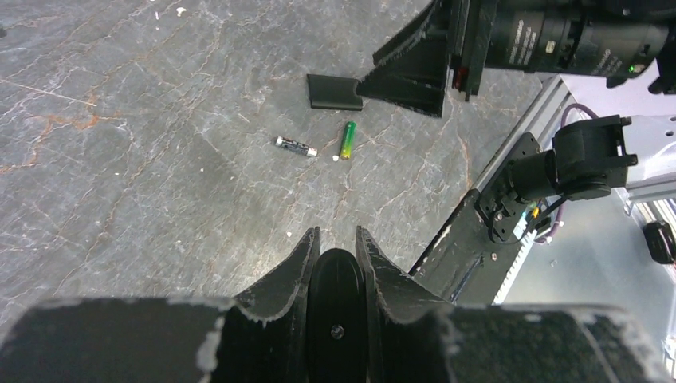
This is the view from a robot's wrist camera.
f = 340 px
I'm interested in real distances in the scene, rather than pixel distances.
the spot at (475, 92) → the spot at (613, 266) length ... 55.2 cm.
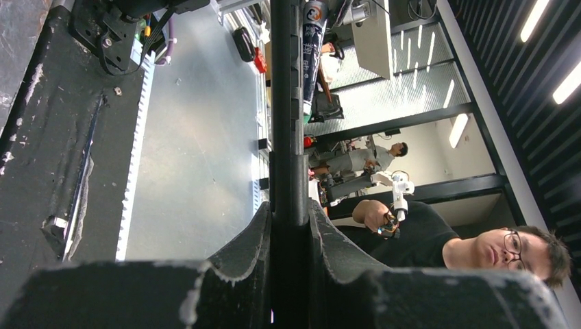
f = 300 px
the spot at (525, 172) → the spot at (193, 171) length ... 416.6 cm.
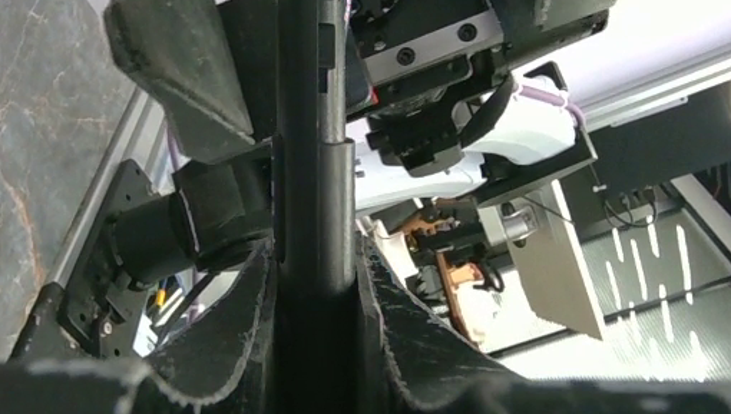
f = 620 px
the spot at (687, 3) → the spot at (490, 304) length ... 314.4 cm.
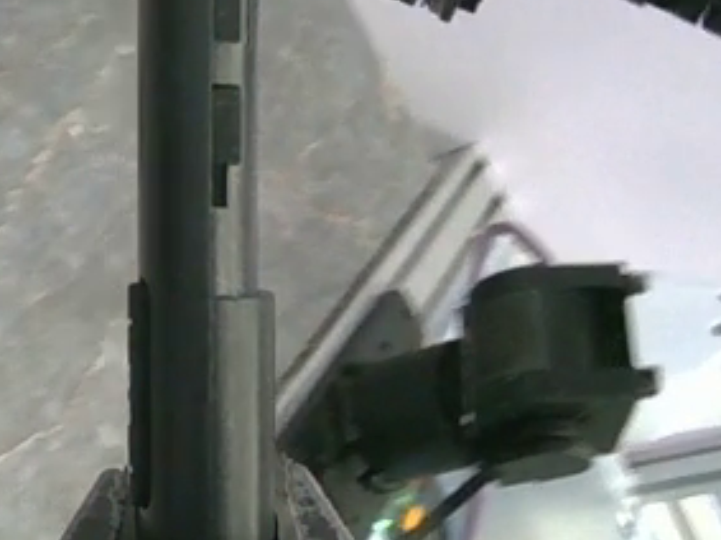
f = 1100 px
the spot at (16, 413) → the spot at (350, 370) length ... 21.4 cm.
